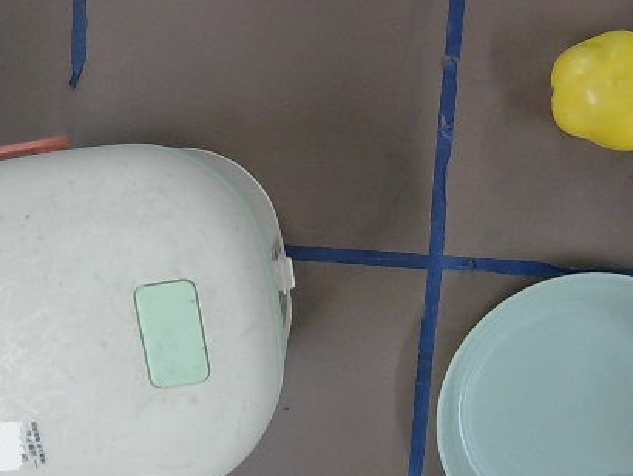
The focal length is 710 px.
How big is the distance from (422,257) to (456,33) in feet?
0.484

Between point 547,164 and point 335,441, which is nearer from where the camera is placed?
point 547,164

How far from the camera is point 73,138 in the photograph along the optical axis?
0.478 metres

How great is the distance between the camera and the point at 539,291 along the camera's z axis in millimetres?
459

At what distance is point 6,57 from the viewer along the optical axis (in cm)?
47.3

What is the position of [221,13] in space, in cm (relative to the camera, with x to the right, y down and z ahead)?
(-6.1, -14.5, 46.2)

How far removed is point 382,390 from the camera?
19.35 inches

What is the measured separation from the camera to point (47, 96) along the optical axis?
475 millimetres

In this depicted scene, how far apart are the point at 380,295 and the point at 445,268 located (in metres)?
0.047

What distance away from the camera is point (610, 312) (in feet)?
1.526

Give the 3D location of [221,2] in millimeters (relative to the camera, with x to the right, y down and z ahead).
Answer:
(-61, -152, 461)

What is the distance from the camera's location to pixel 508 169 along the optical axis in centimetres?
46.7

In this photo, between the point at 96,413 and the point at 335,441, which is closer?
the point at 96,413

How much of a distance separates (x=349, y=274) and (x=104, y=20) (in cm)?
23.1

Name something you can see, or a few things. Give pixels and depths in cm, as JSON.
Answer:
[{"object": "cooker", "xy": [64, 331], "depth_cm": 30.2}]

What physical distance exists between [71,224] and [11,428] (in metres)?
0.093

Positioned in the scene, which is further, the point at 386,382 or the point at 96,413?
the point at 386,382

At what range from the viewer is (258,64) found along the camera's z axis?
1.527 feet
